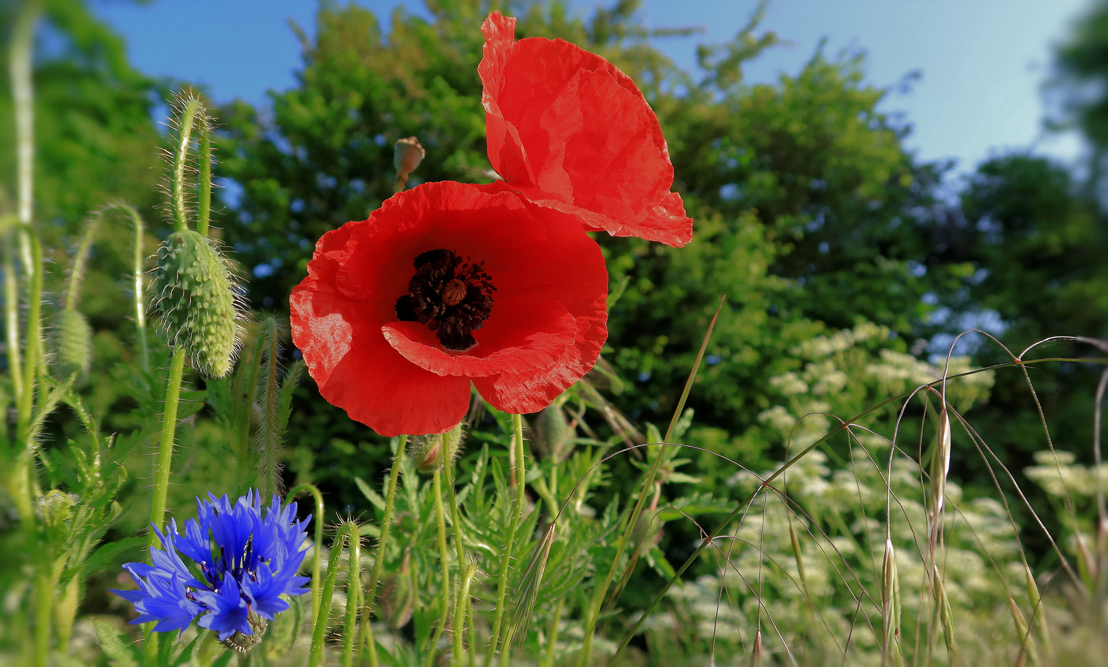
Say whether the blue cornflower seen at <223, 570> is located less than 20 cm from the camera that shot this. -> Yes
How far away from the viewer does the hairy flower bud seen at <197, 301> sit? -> Approx. 15.4 cm
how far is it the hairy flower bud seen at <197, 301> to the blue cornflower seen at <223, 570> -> Approx. 5.4 cm
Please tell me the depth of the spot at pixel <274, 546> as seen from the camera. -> Approx. 14.7 cm
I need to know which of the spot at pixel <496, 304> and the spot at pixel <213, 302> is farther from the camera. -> The spot at pixel <496, 304>
